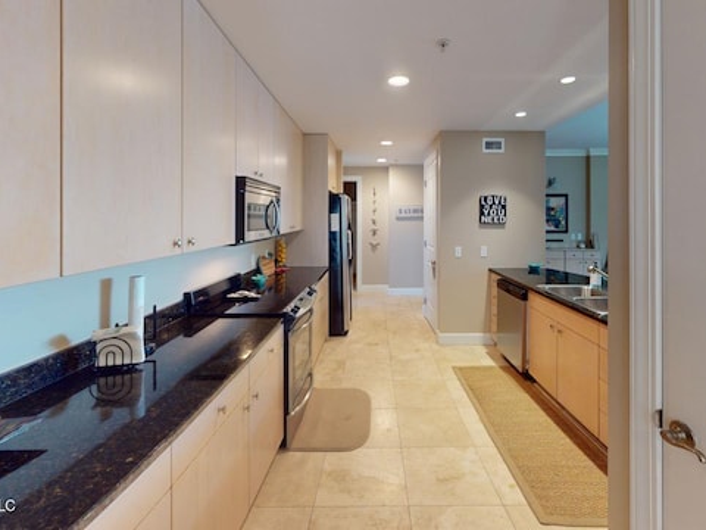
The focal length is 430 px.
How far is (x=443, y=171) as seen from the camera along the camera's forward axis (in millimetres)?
5020

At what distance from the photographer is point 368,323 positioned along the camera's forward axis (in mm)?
6309

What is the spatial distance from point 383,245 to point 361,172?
61.4 inches

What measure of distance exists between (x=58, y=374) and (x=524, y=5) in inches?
103

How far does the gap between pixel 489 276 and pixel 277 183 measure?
2.72 metres

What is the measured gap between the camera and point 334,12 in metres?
2.24

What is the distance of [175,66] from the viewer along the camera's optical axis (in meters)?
1.85

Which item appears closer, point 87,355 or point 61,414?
point 61,414

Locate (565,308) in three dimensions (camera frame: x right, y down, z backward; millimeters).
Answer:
(1511, 308, -2961)

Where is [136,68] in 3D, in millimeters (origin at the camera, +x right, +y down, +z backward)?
(-754, -686, -1541)

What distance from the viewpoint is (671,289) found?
963mm

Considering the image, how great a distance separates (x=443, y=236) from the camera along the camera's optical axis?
16.6 ft

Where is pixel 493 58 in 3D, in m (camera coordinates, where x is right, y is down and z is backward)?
(0.93, -1.36, -2.78)

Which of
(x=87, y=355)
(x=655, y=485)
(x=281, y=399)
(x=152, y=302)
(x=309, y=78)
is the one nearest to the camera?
(x=655, y=485)

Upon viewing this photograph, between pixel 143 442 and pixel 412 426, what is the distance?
7.39ft

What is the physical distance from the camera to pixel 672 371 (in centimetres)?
97

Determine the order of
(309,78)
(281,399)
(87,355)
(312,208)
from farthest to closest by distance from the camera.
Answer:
(312,208)
(309,78)
(281,399)
(87,355)

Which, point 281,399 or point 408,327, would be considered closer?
point 281,399

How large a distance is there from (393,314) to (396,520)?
4845 mm

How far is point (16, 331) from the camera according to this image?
143 centimetres

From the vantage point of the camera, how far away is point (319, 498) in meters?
2.26

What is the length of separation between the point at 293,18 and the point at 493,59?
4.43 feet

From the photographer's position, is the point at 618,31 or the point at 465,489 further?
the point at 465,489
